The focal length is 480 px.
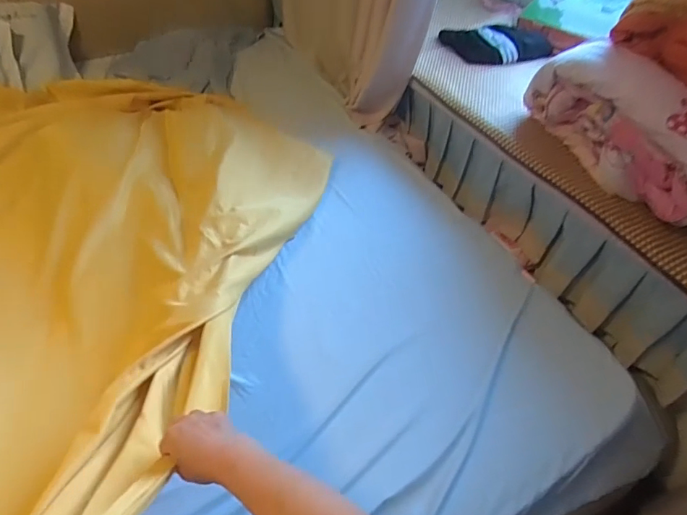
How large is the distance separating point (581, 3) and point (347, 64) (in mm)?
890

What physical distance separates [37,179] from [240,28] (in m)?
1.143

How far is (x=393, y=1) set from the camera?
51.76 inches

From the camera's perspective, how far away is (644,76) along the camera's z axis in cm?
102.8

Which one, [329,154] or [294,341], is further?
[329,154]

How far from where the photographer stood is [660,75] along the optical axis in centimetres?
100.4

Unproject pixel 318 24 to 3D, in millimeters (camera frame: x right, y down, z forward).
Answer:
(-110, -1028, 2097)

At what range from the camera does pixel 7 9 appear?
4.813 feet

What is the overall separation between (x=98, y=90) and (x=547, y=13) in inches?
61.54

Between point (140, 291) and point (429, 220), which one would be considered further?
point (429, 220)

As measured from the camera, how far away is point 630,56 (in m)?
1.047

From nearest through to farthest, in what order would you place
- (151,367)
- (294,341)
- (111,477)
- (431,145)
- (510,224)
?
(111,477)
(151,367)
(294,341)
(510,224)
(431,145)

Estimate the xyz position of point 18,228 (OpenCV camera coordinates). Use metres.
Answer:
(-0.771, -0.069, 1.128)

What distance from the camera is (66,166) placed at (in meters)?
1.291

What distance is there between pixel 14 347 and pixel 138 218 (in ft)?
1.267

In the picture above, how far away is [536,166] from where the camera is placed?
121.0 cm

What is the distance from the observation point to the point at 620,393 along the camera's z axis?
1.021m

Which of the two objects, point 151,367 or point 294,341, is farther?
point 294,341

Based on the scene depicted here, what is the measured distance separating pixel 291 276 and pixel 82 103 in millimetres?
891

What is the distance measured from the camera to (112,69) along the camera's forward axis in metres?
1.745

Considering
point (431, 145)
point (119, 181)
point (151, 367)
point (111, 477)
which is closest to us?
point (111, 477)

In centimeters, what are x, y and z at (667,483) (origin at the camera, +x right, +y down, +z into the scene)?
(93.4, 65.1, 136.9)

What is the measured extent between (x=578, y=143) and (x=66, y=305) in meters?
1.283
